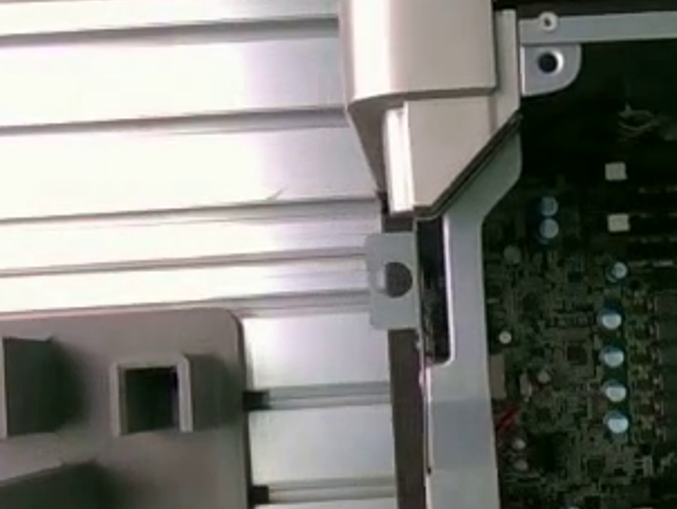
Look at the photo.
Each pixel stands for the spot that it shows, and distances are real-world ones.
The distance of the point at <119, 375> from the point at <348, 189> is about 121 millimetres.
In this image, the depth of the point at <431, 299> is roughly 224 millimetres.
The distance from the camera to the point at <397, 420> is 355 millimetres.
